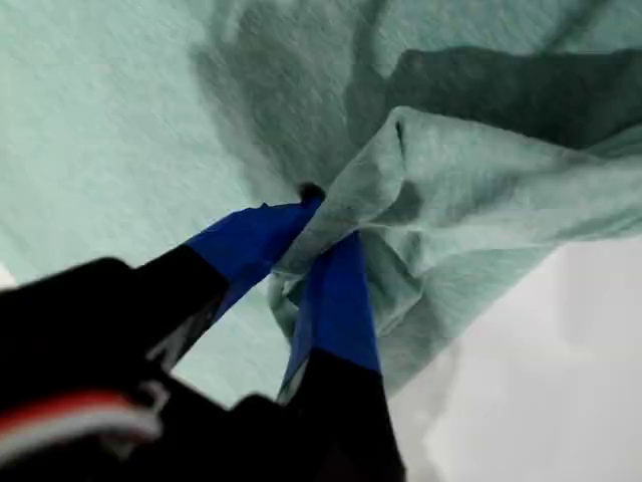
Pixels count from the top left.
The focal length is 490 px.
- lens-to-surface at [23, 101] distance: 23.1 cm
- the surface at [604, 458] camera depth: 20.5 cm
- distance the surface at [587, 405] to the surface at [508, 456]: 5.3 cm
- depth at the surface at [619, 342]: 17.0 cm
